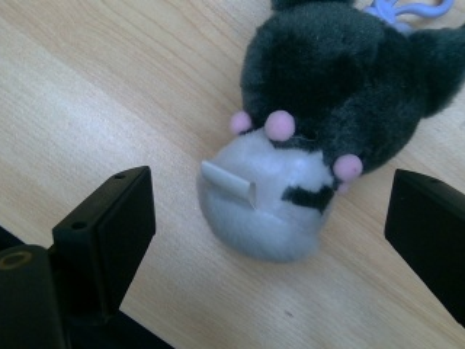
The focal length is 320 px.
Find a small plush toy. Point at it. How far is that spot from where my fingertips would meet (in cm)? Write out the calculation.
Where the fingertips would meet: pixel (268, 198), depth ~ 11.2 cm
Small plush toy: pixel (314, 138), depth ~ 10.8 cm
Ahead = object depth - fingertip depth = 10.8 - 11.2 = -0.4 cm
Right of the fingertips ~ 1.6 cm
Down from the fingertips ~ -2.1 cm
Distance = sqrt(ahead**2 + right**2 + down**2) = sqrt((-0.4)**2 + 1.6**2 + (-2.1)**2) = 2.7 cm
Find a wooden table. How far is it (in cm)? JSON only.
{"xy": [45, 87], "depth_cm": 15.6}
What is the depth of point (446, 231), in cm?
7.6
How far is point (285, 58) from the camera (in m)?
0.107
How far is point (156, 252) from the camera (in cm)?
16.5
